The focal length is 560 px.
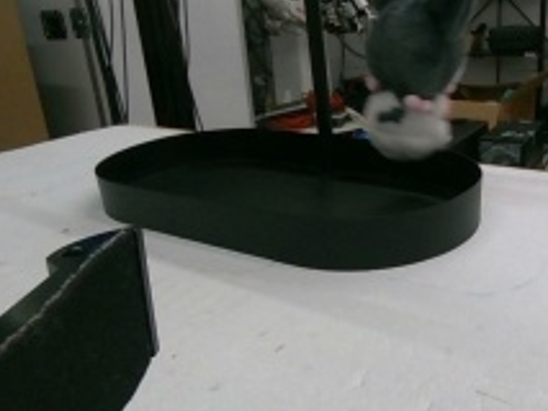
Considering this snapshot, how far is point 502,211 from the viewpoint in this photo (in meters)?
0.345

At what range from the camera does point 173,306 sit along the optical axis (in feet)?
0.922

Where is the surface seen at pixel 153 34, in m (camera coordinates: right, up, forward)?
(-0.298, 0.432, 1.487)

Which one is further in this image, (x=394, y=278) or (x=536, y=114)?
(x=536, y=114)

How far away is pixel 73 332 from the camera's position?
0.075 m

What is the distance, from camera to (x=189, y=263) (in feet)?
1.073

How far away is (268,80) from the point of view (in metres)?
3.028

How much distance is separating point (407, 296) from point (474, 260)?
0.170 feet

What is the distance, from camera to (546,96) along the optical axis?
2.580 metres

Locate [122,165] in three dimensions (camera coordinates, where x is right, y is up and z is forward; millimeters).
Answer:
(-121, 32, 477)

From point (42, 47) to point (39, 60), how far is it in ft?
0.201

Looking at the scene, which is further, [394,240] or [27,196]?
[27,196]

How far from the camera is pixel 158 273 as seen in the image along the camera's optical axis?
320 mm

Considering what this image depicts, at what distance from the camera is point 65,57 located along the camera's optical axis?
92.10 inches

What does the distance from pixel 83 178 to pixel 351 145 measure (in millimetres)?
247

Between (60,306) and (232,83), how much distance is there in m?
2.680

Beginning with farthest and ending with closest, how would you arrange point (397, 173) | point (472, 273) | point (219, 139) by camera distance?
point (219, 139)
point (397, 173)
point (472, 273)

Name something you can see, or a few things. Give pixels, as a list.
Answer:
- toy (415, 39)
